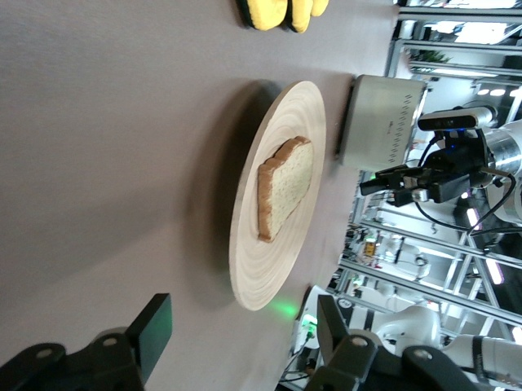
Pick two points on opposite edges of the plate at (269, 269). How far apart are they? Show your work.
Actual size ≈ 27.6 cm
Opposite edges: (248, 308), (305, 82)
Size in the image = √((305 - 248)² + (308 - 82)²) = 233 px
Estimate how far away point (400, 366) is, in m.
0.10
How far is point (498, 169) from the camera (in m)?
0.49
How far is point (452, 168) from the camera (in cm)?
48.8
